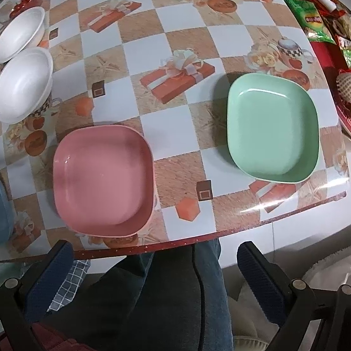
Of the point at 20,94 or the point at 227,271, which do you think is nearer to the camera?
the point at 20,94

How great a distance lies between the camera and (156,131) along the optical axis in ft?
0.85

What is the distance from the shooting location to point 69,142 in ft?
0.82

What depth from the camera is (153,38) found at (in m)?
0.25

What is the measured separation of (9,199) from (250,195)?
422 mm

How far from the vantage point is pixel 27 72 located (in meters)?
0.25

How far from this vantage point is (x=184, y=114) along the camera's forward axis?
26.1cm

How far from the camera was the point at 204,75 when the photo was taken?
0.26 metres

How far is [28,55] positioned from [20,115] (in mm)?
126

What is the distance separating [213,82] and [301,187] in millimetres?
216

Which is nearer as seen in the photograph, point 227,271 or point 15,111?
point 15,111

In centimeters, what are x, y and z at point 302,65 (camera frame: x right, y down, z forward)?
(24.6, -20.8, 26.7)

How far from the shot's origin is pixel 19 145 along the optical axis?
10.42 inches

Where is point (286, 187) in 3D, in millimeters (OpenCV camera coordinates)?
(178, 17, 277)

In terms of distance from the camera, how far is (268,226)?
0.95 m

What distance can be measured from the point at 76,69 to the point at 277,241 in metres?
1.15
